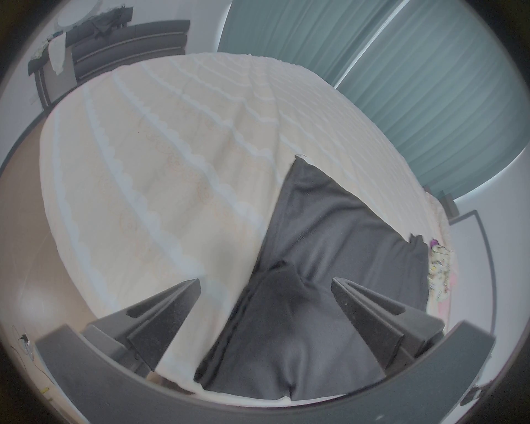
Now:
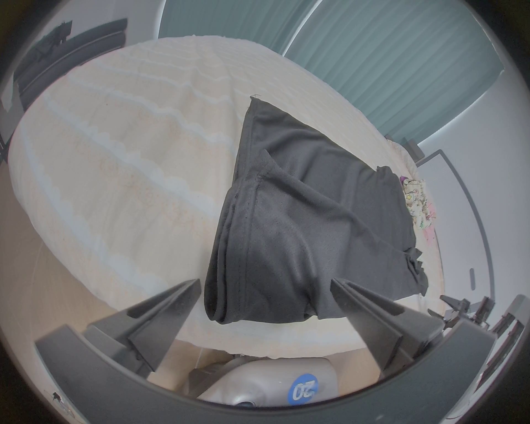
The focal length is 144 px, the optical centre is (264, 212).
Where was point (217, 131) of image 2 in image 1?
[250, 200]
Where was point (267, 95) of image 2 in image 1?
[313, 145]
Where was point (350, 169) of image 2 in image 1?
[382, 245]
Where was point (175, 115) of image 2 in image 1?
[207, 170]
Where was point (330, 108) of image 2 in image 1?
[376, 159]
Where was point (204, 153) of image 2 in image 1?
[229, 231]
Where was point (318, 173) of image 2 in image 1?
[346, 259]
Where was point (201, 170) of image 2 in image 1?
[222, 254]
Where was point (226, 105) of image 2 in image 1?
[266, 161]
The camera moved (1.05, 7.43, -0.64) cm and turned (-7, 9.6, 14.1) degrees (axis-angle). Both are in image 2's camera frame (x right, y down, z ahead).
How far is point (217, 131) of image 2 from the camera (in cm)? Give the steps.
In image 1: (250, 200)
Lens distortion: too large to triangulate
Depth ≈ 15.7 cm
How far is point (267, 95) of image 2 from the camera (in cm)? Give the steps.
In image 1: (313, 145)
Lens distortion: too large to triangulate
Depth ≈ 26.3 cm
